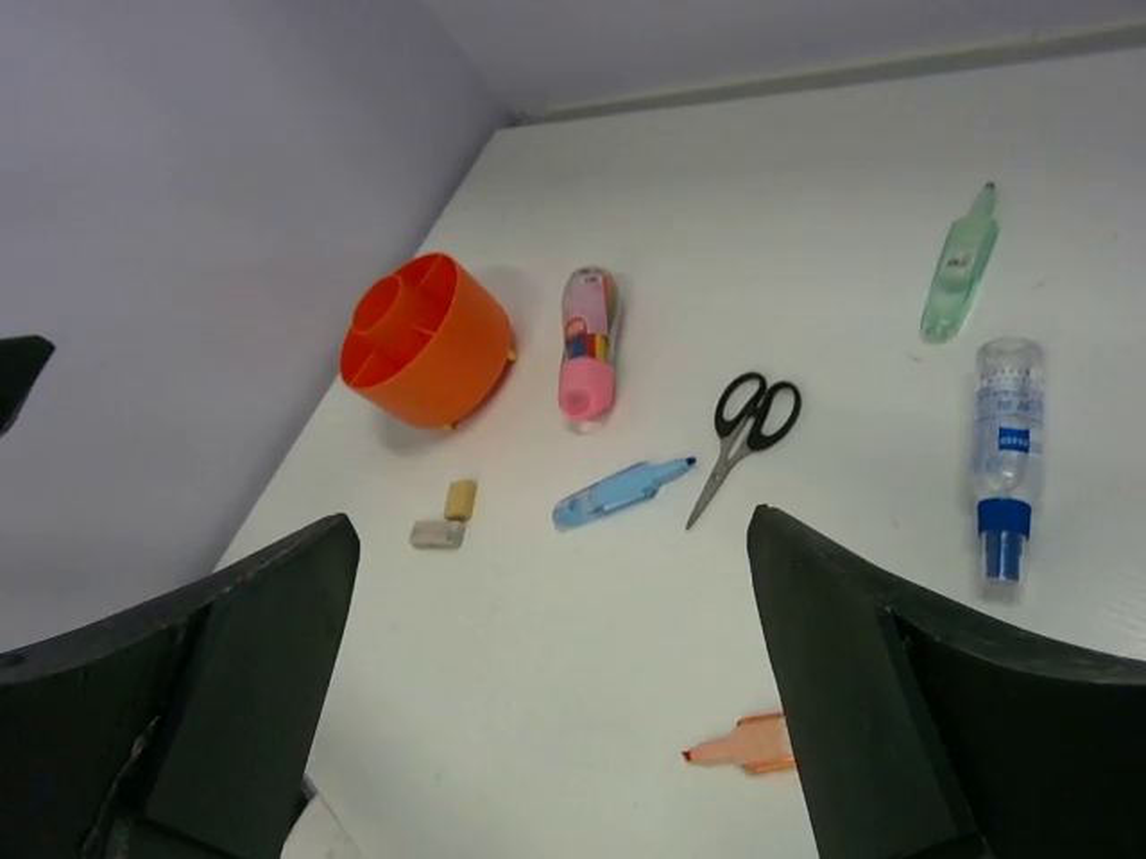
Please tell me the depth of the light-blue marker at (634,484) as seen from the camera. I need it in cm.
49.4 cm
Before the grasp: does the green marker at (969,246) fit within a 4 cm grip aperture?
yes
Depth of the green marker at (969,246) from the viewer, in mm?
430 mm
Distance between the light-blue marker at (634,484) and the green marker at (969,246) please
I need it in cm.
25.8 cm
